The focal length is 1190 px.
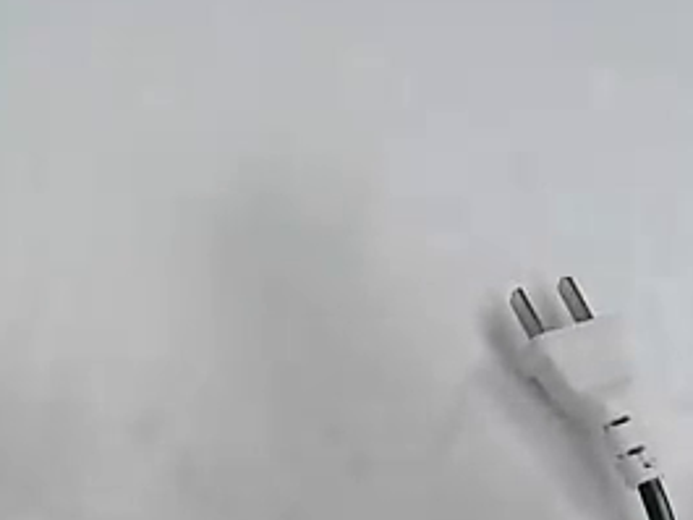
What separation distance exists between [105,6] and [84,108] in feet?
0.086

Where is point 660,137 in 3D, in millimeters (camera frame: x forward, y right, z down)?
(276, 68, -26)

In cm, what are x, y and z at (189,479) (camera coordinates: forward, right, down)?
(22.4, -3.0, 4.2)

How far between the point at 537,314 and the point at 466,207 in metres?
0.027

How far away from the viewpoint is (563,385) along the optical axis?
0.246 m

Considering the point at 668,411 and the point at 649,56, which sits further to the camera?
the point at 649,56

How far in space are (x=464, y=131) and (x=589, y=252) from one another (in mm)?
37

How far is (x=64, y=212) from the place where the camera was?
24.1 centimetres

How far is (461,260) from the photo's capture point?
254 mm

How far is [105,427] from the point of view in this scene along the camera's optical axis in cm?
22.5

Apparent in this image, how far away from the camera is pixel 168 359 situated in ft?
0.765

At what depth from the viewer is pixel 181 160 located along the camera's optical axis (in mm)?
251

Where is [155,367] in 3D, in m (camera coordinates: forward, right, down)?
(0.232, -0.037, 0.021)

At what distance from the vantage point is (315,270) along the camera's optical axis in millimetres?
247

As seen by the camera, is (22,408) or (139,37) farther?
(139,37)

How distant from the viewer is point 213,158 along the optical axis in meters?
0.253

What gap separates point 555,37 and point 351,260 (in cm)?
7.5

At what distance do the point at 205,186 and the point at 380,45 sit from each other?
0.175 ft

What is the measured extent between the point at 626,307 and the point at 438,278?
0.130 feet

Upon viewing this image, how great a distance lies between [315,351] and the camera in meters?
0.240
